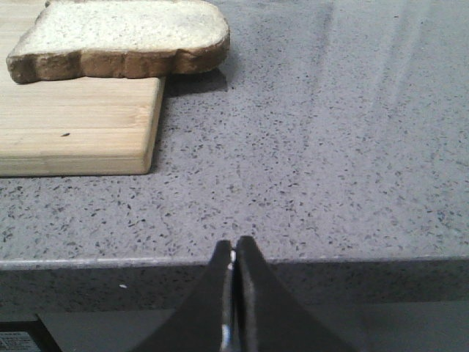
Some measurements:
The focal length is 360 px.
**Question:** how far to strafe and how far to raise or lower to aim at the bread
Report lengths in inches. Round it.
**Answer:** Left: 4 inches, then up: 3 inches

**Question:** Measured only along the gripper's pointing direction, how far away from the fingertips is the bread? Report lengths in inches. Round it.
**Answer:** 6 inches

